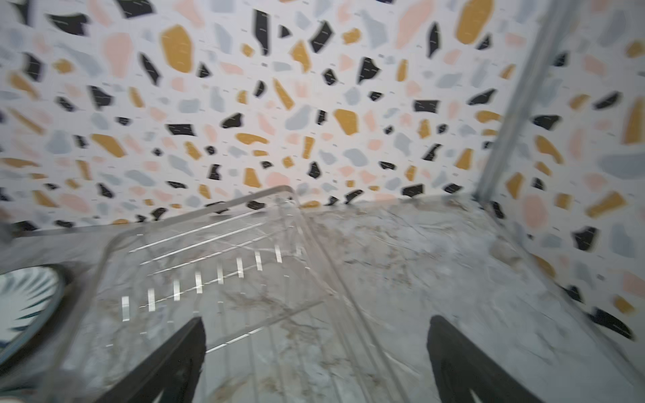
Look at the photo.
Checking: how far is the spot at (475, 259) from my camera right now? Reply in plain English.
The camera is 0.409 m from the spot at (475, 259).

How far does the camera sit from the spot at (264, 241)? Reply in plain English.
0.485 m, roughly.

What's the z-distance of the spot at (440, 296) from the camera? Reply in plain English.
Roughly 0.363 m.

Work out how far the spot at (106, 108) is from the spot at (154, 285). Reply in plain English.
I get 0.332 m.

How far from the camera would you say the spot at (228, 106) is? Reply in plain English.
Roughly 0.446 m.

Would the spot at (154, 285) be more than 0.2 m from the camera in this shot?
yes

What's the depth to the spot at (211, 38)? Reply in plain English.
Depth: 0.383 m.

